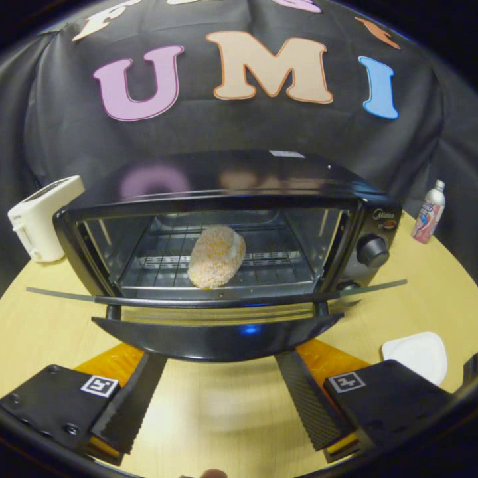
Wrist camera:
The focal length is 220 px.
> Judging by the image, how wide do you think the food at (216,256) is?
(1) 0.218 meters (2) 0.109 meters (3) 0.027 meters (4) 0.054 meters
4
